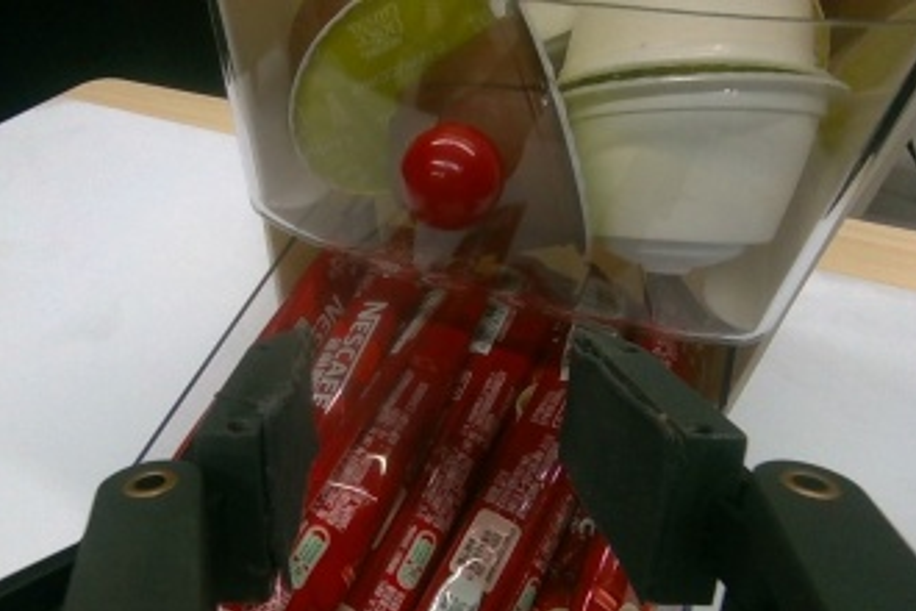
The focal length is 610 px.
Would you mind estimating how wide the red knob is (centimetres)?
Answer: about 1.7 cm
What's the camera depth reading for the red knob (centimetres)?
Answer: about 9.8 cm
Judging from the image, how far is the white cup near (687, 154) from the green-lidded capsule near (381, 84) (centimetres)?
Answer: about 6.0 cm
